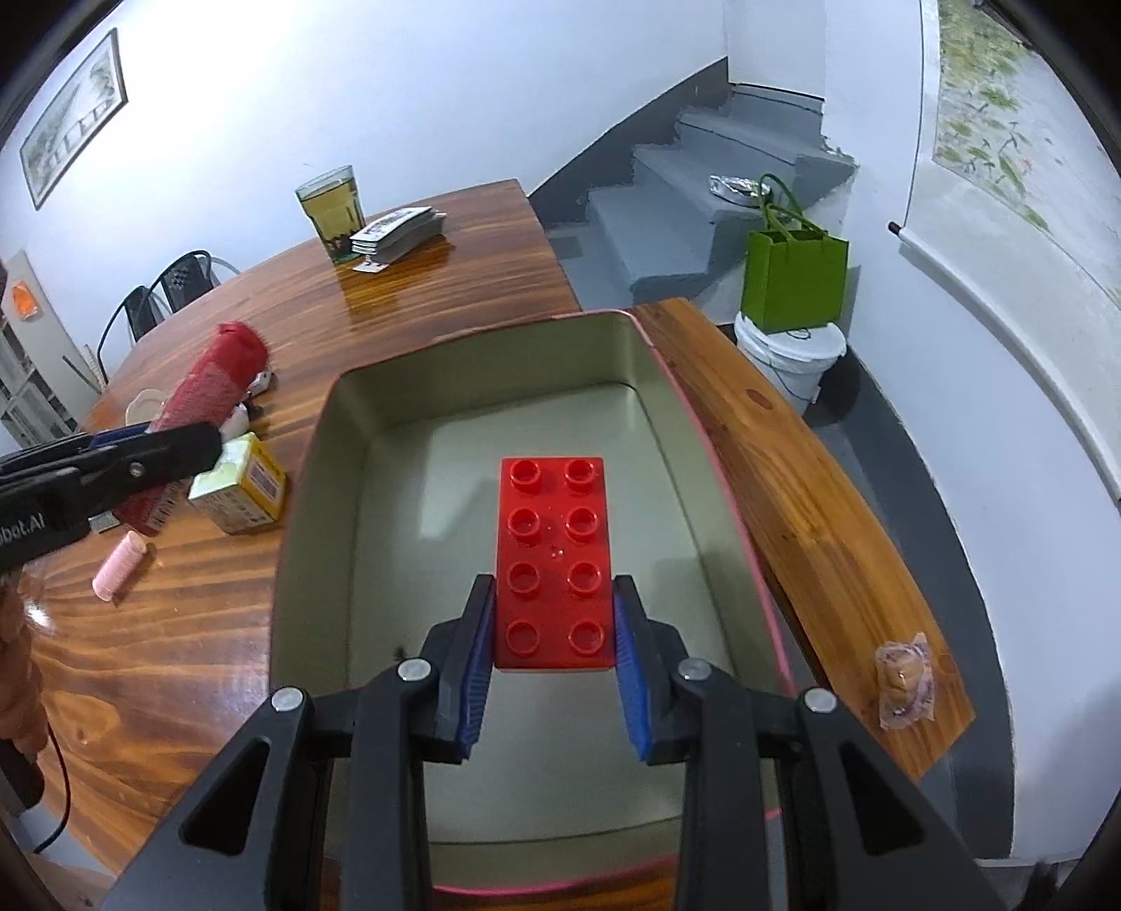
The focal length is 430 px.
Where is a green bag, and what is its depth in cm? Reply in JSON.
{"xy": [795, 280], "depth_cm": 85.1}
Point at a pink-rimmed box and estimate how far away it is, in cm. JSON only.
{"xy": [315, 490], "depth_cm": 19.0}
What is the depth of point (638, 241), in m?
1.211
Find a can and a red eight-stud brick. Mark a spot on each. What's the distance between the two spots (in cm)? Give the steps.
Can: at (210, 389), depth: about 11.7 cm
Red eight-stud brick: at (553, 560), depth: about 11.3 cm
Difference across the image: about 13.6 cm
Depth difference = 11.7 - 11.3 = 0.4 cm
Straight-line distance = sqrt(difference across the image^2 + depth difference^2) = sqrt(13.6^2 + 0.4^2) = 13.6 cm
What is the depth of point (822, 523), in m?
0.520
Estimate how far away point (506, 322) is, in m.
0.335
